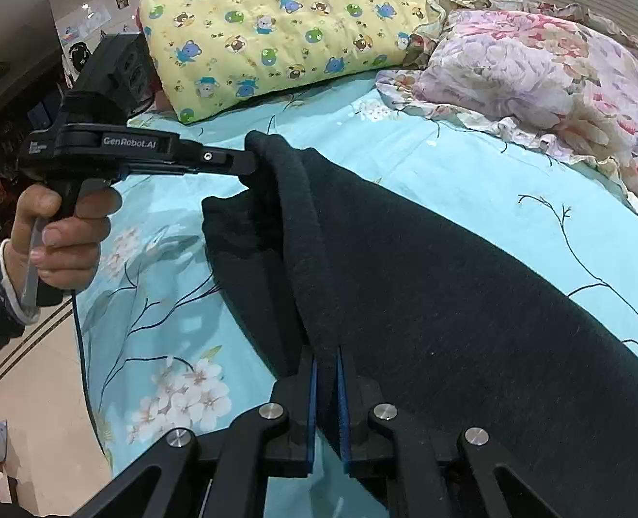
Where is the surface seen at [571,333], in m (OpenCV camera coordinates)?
(0.138, 0.038, 0.114)

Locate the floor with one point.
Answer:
(49, 403)

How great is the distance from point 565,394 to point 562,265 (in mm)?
112

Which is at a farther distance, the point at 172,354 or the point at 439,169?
the point at 439,169

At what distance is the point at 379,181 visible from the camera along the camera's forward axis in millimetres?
264

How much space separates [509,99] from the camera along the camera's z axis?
27.4cm

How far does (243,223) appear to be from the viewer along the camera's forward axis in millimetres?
224

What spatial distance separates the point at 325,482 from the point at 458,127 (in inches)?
14.64

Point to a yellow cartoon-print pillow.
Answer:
(277, 21)

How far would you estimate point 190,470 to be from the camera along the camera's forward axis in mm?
54

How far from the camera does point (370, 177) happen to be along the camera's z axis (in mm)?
270

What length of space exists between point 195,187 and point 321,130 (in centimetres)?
16.2

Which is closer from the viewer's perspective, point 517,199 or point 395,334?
point 395,334

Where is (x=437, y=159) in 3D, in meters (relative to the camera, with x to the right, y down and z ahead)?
(0.119, -0.101, 0.272)

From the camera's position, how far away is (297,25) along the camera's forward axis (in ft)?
1.09

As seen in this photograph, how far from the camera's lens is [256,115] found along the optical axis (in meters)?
0.39

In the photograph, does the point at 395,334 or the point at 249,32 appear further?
the point at 249,32

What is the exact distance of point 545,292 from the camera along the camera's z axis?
5.30 inches

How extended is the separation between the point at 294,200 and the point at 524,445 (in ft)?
0.57

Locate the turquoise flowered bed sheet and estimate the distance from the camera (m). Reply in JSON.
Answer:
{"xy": [446, 171], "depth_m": 0.258}
